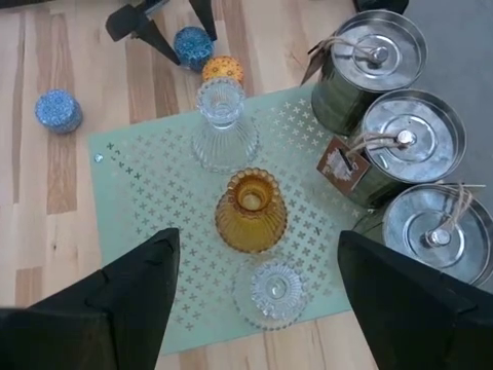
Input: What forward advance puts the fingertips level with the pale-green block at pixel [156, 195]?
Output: 8.4 inches
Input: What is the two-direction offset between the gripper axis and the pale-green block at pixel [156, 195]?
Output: 3.3 inches left, 2.8 inches down
